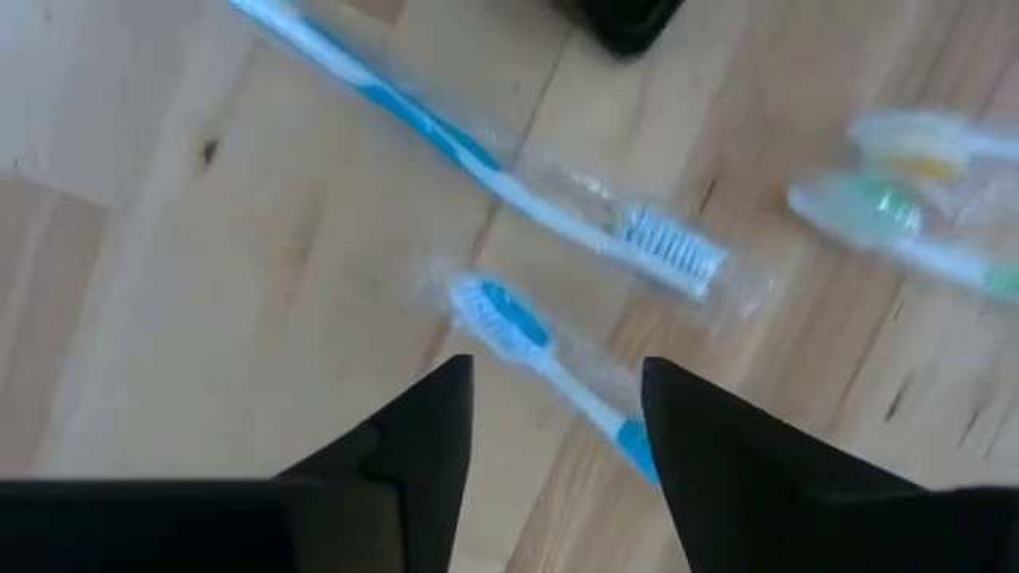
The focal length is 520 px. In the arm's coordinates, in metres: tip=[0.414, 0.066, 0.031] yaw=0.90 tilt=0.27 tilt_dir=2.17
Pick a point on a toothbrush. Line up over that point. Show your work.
Toothbrush: at (494, 315)
Going straight down, the gripper lands at: (537, 343)
Offset right in the picture: about -0.011 m
Offset up in the picture: about 0.008 m
Picture right, in the arm's axes = (cos(yaw), sin(yaw)) = (cos(0.90), sin(0.90)) = (0.622, 0.783)
Picture up, in the arm's axes = (-sin(yaw), cos(yaw)) = (-0.783, 0.622)
Move = offset right * picture right + offset up * picture up = -0.011 * (0.622, 0.783) + 0.008 * (-0.783, 0.622) = (-0.013, -0.004) m
Goal = tip + move = (0.414, 0.066) + (-0.013, -0.004) = (0.401, 0.062) m
Length of the move = sqrt((-0.013)^2 + (-0.004)^2) = 0.014 m
Lined up before moving (within 0.02 m)? 0.014 < 0.02, so yes
